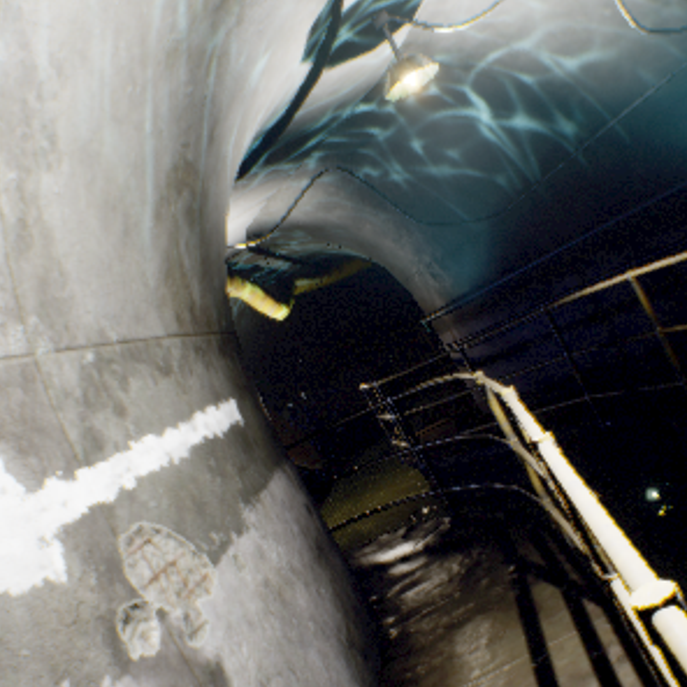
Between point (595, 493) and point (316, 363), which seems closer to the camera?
point (595, 493)

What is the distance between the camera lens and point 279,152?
7.46m

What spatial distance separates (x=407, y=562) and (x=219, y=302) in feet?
8.98

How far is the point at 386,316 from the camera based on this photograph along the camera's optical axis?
71.5 feet

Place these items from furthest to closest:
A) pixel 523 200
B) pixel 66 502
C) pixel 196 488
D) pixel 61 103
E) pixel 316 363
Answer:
pixel 316 363
pixel 523 200
pixel 196 488
pixel 61 103
pixel 66 502

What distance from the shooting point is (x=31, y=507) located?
2118mm

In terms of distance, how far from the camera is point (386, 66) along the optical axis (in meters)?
6.74

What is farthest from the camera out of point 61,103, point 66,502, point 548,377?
point 548,377

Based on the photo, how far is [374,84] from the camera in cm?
705

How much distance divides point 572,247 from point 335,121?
9.31ft

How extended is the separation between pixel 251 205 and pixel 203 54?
483 centimetres

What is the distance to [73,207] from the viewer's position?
290cm

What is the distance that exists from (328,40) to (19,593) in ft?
15.8

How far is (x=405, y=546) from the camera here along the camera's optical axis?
6.50 m

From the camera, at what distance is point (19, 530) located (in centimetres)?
203

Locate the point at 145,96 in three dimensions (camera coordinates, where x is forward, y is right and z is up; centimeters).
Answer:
(347, -84, 105)

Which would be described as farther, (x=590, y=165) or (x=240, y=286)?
(x=240, y=286)

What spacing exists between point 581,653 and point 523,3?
16.5 feet

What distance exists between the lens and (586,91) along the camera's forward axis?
6871 millimetres

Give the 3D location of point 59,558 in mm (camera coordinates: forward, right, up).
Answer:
(2122, -800, -621)

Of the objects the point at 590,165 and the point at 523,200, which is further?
the point at 523,200

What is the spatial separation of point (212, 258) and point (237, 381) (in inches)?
30.8

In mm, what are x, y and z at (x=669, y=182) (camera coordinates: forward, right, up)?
(6821, 3019, 1446)
